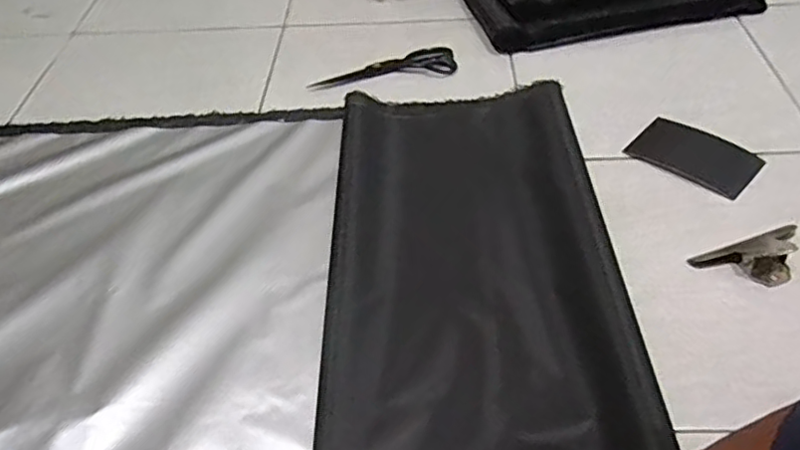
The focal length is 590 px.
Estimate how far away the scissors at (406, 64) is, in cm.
96.7
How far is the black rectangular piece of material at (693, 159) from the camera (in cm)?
81.7
